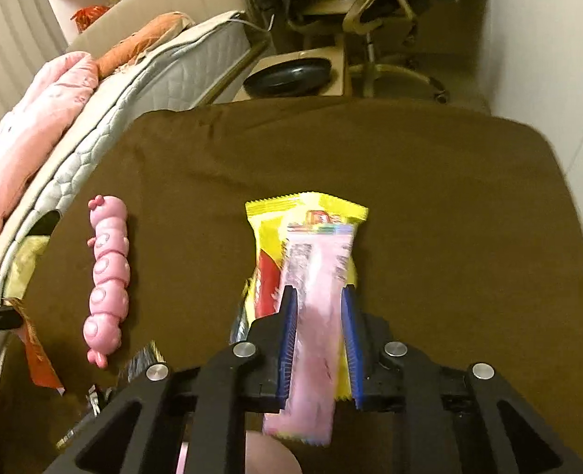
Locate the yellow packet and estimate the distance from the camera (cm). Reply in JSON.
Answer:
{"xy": [272, 232], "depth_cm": 17.2}

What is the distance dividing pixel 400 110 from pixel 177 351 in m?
0.274

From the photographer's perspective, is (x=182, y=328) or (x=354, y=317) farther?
(x=182, y=328)

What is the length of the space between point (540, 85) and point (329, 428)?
31.84 inches

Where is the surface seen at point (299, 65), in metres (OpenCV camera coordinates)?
(0.014, -0.501, 0.741)

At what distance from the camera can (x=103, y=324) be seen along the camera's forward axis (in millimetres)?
160

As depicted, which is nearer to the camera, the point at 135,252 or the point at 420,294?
the point at 420,294

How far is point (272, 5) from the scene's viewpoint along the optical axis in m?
0.722

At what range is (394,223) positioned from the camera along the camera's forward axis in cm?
18.0

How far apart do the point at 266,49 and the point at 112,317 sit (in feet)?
4.092

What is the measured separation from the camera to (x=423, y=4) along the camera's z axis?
23.13 inches

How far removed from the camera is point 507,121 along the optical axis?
214mm

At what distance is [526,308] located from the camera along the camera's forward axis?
127mm

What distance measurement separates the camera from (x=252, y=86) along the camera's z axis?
721mm

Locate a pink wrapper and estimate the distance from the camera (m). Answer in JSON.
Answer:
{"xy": [314, 330], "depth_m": 0.130}

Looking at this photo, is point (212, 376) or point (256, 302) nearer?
point (212, 376)

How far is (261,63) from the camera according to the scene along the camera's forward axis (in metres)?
0.882

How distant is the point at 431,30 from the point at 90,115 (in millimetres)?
1500

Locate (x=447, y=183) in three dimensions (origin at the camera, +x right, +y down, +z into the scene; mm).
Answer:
(115, -39, 189)
